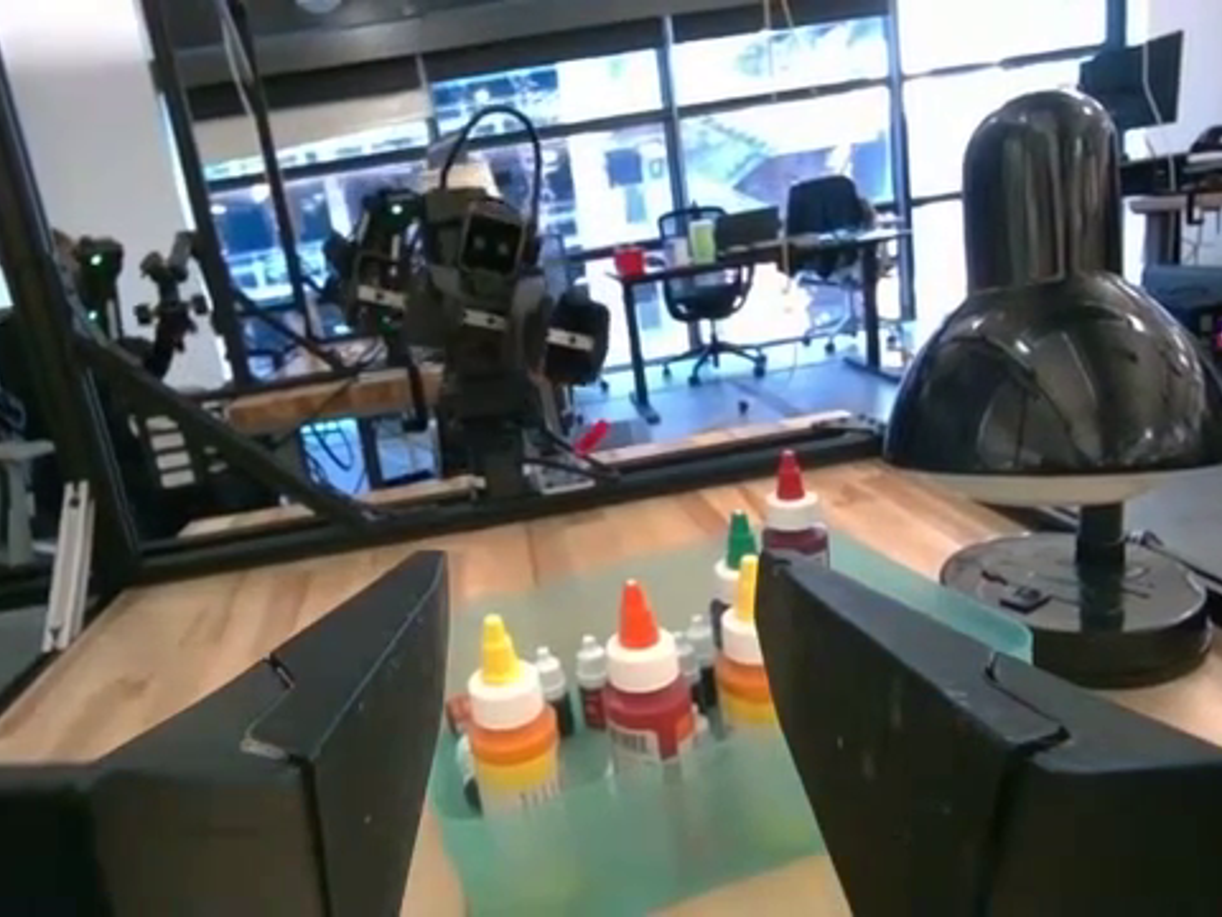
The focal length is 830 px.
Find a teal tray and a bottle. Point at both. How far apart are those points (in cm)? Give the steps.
Teal tray: at (650, 836), depth ≈ 30.1 cm
Bottle: at (512, 717), depth ≈ 30.4 cm
Offset across the image ≈ 6.6 cm
Depth offset = 30.4 − 30.1 = 0.3 cm
Straight-line distance = √(offset across the image² + depth offset²) = √(6.6² + 0.3²) = 6.6 cm
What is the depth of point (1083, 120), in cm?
33.4
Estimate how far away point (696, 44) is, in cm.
404.9
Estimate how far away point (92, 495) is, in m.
0.73
